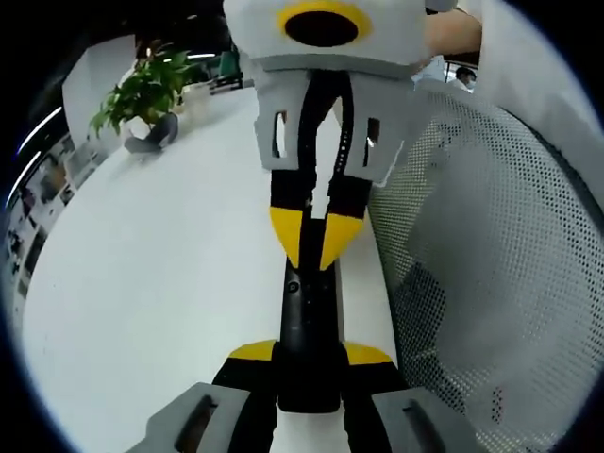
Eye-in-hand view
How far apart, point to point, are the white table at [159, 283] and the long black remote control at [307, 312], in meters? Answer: 0.148 m
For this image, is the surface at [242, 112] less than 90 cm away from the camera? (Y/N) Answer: Y
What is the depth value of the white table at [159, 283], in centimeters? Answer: 15.1 cm
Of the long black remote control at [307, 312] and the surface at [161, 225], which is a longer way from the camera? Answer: The surface at [161, 225]
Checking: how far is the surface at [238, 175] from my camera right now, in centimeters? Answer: 25.7 cm
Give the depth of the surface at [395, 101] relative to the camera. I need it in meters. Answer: 0.076 m
